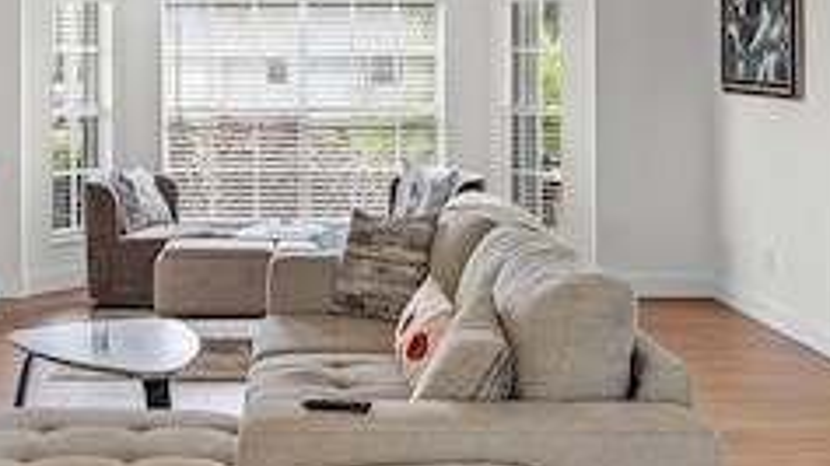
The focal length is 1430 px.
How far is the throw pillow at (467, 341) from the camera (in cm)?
286.1
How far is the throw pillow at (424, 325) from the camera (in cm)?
395.1
